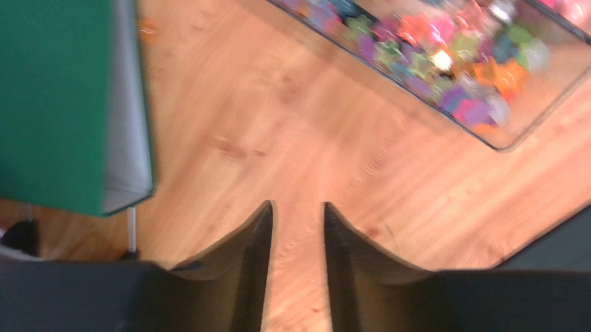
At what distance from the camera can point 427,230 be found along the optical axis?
0.304 m

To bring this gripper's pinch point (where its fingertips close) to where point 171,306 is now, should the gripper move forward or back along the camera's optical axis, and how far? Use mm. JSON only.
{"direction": "back", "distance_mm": 113}

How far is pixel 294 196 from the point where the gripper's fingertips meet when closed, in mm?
166

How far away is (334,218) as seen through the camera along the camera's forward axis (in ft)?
0.394

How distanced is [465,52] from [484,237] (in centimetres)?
17.9

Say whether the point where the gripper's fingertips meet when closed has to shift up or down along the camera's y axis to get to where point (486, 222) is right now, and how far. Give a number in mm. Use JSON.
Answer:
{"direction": "down", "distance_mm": 34}

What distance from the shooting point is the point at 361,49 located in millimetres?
251

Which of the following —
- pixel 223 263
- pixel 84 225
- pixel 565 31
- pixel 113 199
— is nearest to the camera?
pixel 223 263

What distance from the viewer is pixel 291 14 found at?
25.1cm

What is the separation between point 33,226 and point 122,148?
21.4 cm

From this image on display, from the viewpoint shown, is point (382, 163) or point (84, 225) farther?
point (84, 225)

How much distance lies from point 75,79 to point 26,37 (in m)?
0.056

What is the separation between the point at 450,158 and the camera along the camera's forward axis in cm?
27.3

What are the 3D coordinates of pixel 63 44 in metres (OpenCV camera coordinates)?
(-0.194, -0.102, 0.243)

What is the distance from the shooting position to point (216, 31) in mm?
267

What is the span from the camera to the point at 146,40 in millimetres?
280

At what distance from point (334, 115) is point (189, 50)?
0.148 metres

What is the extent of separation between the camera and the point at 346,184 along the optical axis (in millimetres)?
300

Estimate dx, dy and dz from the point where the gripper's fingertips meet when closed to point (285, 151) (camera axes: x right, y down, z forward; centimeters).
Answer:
(-1.4, -3.7, 14.9)

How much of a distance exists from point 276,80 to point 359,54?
76 mm

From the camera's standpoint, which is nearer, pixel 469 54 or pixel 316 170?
pixel 469 54

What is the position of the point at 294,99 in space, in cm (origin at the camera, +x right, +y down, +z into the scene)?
(-0.4, -6.4, 27.7)

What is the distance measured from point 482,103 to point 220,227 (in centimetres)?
28.5

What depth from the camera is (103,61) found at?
239 millimetres

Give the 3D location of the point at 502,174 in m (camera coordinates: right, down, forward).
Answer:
(0.184, 0.005, 0.270)

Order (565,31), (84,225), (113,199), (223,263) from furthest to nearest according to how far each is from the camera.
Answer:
1. (84,225)
2. (113,199)
3. (565,31)
4. (223,263)

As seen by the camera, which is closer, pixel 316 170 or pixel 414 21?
pixel 414 21
